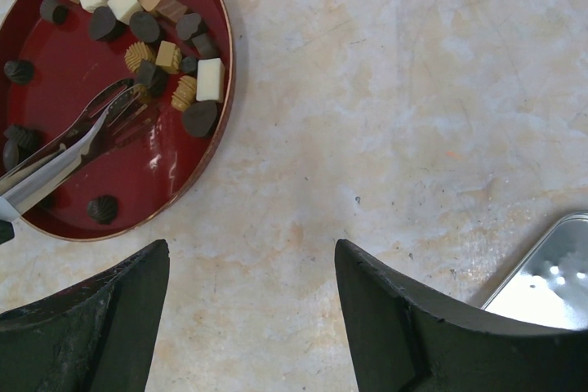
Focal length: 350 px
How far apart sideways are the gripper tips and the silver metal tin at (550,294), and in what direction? 7.6 inches to the right
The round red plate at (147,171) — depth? 13.2 inches
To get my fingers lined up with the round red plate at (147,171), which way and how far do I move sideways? 4.1 inches to the left
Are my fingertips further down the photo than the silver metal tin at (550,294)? no
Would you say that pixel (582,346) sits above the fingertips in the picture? no
